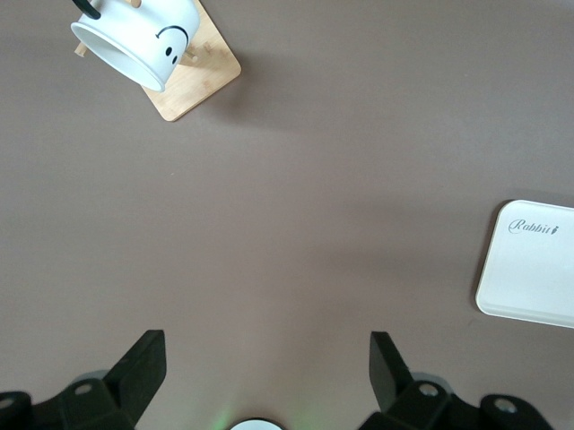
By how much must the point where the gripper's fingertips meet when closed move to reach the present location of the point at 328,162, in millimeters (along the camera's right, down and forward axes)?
(79, -162, 452)

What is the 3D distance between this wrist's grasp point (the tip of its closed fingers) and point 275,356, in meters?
0.565

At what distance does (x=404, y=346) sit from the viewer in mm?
675

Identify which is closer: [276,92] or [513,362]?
[276,92]

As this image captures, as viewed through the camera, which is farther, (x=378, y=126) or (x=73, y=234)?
(x=73, y=234)

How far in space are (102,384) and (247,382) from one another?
65.4 centimetres

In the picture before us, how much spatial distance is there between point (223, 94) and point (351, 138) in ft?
0.767

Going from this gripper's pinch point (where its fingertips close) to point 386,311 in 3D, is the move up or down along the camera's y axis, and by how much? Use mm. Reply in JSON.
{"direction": "down", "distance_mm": 115}

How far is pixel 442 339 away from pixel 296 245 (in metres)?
0.340

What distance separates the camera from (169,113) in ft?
1.969

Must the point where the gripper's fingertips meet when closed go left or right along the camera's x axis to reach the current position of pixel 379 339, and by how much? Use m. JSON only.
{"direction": "right", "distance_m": 0.047}

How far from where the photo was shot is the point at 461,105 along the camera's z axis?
0.592m

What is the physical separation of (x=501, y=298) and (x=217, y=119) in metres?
0.617

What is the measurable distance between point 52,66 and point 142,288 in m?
0.425

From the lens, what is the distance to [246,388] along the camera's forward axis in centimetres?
70.2

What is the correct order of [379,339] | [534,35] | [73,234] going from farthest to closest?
[73,234] → [534,35] → [379,339]

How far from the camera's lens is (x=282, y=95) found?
1.961 feet

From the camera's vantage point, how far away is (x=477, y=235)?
631 mm

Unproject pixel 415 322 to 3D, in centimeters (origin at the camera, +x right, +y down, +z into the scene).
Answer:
(24.2, 20.1, 66.5)

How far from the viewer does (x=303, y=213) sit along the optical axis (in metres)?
0.634

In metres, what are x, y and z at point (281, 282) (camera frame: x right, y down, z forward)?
(-0.016, 0.121, 0.659)

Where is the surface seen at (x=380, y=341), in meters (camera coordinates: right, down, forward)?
(0.036, 0.049, 0.138)

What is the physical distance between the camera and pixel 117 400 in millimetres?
112

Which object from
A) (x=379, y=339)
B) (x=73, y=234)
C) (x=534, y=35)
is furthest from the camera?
(x=73, y=234)

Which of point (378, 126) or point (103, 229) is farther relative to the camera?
point (103, 229)

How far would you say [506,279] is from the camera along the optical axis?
639 mm

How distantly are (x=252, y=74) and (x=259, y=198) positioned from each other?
0.700 ft
